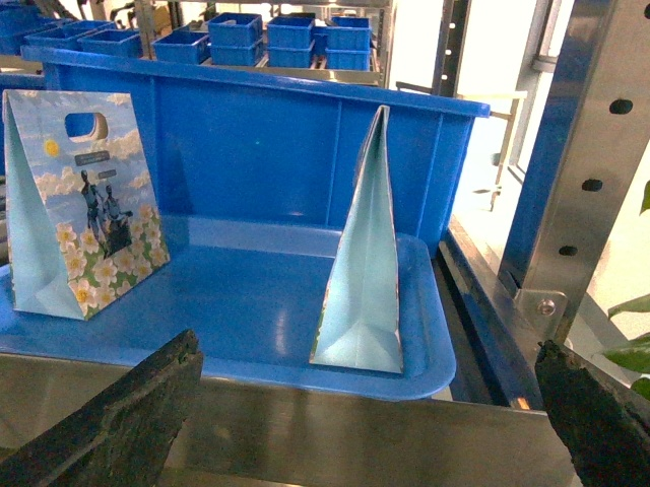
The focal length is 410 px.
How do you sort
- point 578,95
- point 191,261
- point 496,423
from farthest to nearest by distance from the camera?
point 191,261 → point 578,95 → point 496,423

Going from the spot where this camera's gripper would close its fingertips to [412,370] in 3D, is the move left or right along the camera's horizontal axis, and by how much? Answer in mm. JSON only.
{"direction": "right", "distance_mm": 40}

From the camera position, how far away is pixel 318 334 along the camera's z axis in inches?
9.75

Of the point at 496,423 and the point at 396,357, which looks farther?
the point at 396,357

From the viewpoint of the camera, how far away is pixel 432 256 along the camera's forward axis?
462 millimetres

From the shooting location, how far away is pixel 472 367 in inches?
12.12

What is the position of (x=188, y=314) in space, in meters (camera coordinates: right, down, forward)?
(-0.110, 0.049, 0.314)

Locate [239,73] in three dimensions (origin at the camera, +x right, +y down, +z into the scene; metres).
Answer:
(-0.090, -0.175, 0.395)

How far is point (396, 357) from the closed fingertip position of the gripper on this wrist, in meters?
0.156

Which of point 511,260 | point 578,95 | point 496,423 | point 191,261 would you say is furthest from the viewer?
point 191,261

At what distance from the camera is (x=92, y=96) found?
12.11 inches

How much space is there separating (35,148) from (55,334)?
4.97 inches

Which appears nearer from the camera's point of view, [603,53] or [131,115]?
[603,53]

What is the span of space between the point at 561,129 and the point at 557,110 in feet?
0.054

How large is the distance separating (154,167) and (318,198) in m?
0.180

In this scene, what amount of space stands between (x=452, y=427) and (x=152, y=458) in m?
0.160

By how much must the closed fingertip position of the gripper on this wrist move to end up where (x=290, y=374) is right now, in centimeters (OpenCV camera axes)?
(-2.9, 3.9, 10.1)

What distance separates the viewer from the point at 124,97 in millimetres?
341

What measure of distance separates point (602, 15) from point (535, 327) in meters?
0.213

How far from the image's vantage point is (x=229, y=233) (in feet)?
1.450

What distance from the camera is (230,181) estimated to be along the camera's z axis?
0.440 metres

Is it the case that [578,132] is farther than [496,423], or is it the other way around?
[578,132]

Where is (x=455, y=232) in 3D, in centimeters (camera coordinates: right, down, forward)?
(13.9, -2.0, 45.0)

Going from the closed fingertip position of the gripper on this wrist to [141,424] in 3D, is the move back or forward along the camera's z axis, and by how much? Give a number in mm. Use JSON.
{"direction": "back", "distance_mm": 28}

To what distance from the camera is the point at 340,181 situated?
0.429 metres

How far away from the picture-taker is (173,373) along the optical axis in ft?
0.270

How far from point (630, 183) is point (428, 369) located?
0.182 m
